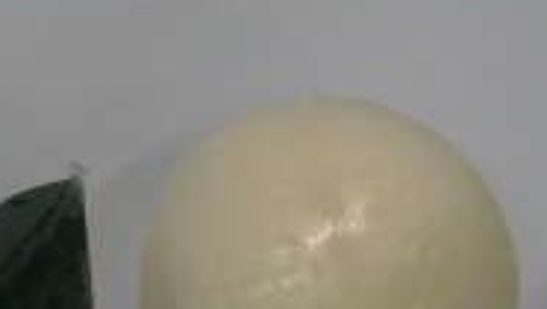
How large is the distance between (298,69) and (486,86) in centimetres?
4.9

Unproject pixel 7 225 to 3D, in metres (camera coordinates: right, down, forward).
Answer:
(-0.034, 0.009, 0.080)

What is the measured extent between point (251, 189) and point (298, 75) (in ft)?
0.213

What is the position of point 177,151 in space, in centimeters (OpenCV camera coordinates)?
(-2.3, -0.1, 15.2)

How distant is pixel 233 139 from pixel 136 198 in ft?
0.136

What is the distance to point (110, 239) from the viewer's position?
0.140 meters

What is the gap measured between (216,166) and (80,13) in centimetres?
8.4

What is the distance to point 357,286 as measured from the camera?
3.95 inches

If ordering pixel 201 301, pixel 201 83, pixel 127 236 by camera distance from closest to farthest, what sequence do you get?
pixel 201 301 < pixel 127 236 < pixel 201 83

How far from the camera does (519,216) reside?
151 millimetres

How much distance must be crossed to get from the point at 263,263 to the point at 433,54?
0.313 feet

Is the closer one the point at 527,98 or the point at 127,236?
the point at 127,236

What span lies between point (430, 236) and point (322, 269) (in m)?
0.019

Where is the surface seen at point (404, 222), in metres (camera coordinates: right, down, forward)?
(0.022, 0.011, 0.106)

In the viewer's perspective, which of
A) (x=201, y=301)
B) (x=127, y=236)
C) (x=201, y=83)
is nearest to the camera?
(x=201, y=301)

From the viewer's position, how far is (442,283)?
101 millimetres

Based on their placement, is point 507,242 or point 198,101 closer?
point 507,242

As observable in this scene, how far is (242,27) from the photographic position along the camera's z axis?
173 mm

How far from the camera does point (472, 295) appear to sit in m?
0.101

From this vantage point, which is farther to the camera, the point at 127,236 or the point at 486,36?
the point at 486,36

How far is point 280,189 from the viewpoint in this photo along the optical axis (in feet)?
0.353

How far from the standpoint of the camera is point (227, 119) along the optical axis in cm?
15.8

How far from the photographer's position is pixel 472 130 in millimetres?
162
